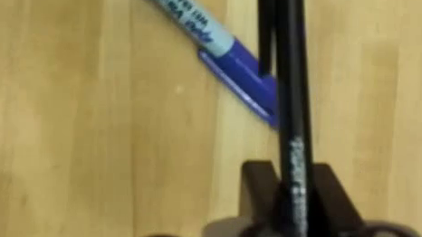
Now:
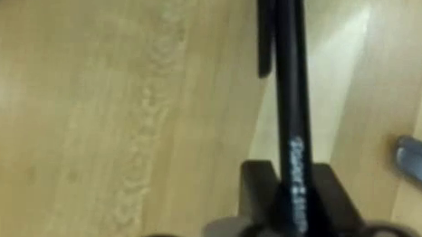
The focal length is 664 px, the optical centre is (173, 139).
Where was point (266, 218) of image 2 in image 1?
on the gripper
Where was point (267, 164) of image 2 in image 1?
on the gripper
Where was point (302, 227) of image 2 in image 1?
on the gripper
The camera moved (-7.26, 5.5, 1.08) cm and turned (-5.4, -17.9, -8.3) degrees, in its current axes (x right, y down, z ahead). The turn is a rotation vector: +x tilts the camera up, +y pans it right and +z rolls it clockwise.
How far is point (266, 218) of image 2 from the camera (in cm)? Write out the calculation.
In image 1: it moves with the camera, so can't triangulate
Depth by eye ≈ 13.7 cm
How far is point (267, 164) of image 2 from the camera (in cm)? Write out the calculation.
In image 1: it moves with the camera, so can't triangulate
Depth by eye ≈ 16.3 cm
